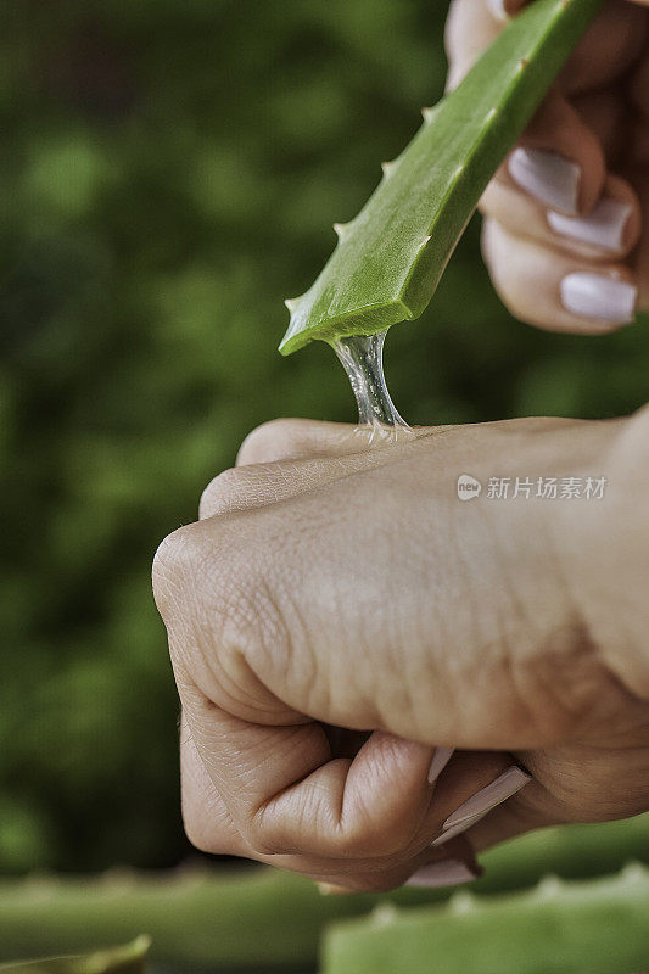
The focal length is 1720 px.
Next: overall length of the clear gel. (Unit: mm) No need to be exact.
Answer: 18
